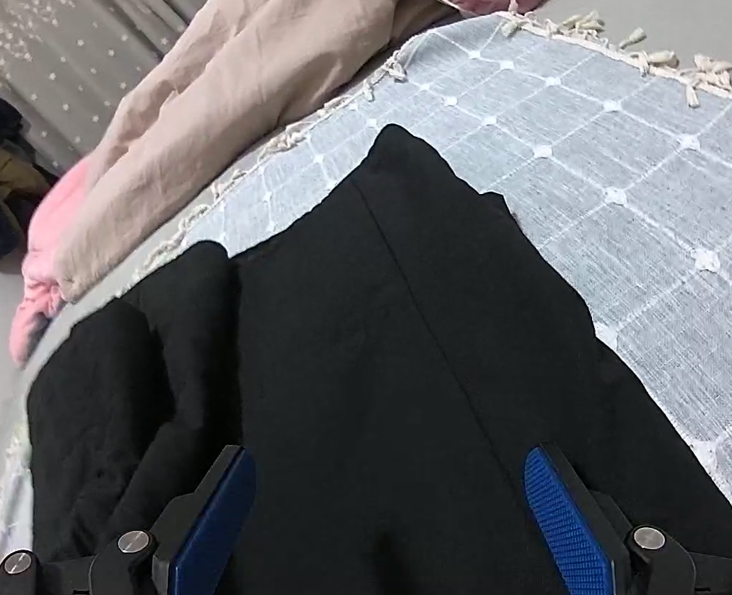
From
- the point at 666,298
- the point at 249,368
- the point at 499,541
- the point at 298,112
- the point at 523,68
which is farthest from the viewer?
the point at 298,112

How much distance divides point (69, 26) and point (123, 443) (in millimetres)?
2452

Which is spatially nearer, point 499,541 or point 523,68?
point 499,541

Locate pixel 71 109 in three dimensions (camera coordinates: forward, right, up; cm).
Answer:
(184.0, -157.1, 102.2)

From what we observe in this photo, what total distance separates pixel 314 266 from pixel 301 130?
1.129 feet

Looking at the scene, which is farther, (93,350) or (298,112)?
(298,112)

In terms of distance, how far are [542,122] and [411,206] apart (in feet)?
0.481

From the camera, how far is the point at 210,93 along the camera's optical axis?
2.000 feet

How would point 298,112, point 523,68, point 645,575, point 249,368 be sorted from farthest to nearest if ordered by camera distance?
point 298,112
point 523,68
point 249,368
point 645,575

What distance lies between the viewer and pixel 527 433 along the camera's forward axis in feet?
0.463

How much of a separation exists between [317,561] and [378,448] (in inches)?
2.04

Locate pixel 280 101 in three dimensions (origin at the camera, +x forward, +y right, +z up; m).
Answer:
(0.587, -0.124, 0.281)

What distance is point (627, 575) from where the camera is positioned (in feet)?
0.182

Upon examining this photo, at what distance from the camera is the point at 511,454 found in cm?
14.0

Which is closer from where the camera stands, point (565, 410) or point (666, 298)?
point (565, 410)

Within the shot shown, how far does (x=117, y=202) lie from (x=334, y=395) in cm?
68.7

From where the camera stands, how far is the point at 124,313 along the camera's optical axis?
0.269m

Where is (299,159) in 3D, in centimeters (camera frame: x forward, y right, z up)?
(49.4, -7.7, 15.9)

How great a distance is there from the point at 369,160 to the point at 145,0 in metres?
2.238

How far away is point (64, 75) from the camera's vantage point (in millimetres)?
1715

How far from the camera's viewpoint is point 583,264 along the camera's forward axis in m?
0.215

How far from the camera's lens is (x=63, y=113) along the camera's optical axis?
1831 mm

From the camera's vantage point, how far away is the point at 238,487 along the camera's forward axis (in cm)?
9.9
